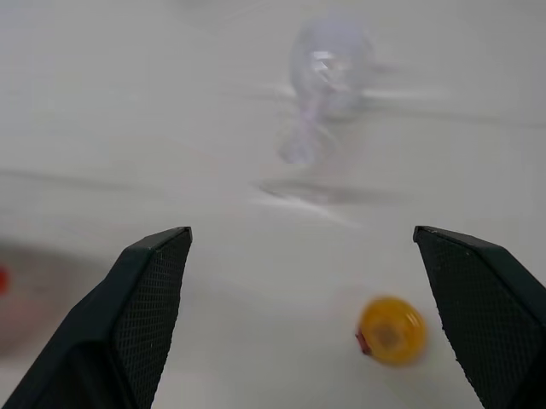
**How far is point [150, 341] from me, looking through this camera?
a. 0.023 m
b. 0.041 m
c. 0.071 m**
c.

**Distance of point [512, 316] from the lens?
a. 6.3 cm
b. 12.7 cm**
a.

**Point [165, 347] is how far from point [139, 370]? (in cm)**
1.5 cm.

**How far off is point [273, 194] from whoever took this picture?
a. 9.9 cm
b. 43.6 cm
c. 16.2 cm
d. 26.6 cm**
d.

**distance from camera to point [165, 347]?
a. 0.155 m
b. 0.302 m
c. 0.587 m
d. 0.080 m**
d.

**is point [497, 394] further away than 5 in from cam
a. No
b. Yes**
a.

